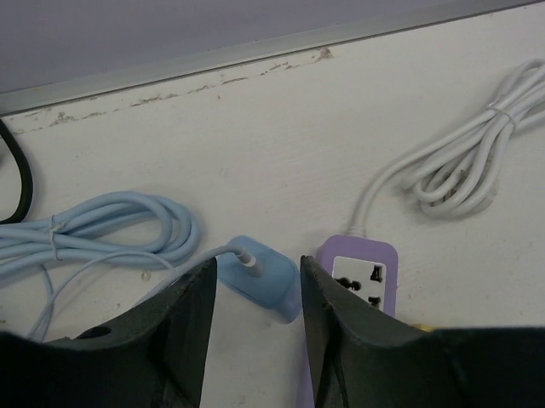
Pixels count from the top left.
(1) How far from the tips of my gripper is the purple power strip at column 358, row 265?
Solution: 8.4 cm
